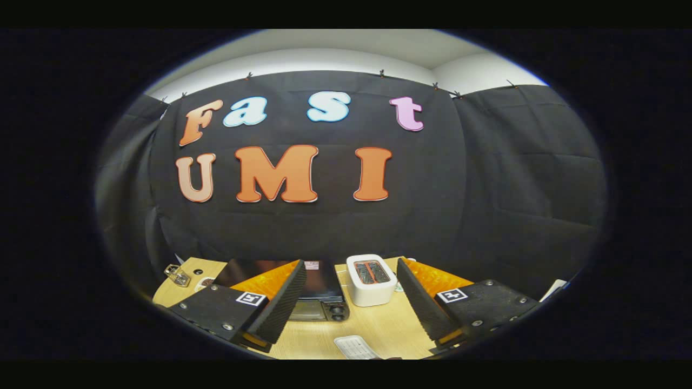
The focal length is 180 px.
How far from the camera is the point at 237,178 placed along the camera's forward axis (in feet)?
2.203

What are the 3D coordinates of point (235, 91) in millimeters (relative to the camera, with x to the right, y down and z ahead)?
(-603, -665, 585)

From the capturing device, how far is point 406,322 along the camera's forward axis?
1.374ft

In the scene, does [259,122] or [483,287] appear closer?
[483,287]

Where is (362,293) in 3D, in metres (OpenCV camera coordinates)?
(0.033, 0.292, 0.431)

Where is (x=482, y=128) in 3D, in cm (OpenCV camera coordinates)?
(78.2, -50.0, 74.0)

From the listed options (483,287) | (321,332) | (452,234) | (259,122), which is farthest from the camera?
(452,234)

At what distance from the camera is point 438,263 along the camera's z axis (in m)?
0.969

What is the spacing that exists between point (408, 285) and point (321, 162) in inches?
27.57

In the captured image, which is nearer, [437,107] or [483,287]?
[483,287]

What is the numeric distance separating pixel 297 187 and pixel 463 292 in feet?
2.412

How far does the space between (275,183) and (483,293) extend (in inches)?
30.37

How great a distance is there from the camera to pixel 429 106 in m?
0.811

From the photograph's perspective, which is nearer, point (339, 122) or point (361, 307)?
point (361, 307)

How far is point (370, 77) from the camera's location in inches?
28.19

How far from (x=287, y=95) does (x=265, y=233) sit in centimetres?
75.7

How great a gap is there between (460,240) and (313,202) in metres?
0.896

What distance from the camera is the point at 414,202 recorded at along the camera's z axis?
0.862m

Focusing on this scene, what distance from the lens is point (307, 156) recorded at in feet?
2.361

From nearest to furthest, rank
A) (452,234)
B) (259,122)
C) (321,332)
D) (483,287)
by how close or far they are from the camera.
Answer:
1. (483,287)
2. (321,332)
3. (259,122)
4. (452,234)

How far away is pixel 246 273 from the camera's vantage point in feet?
1.387

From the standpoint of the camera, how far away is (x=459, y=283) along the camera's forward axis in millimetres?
87
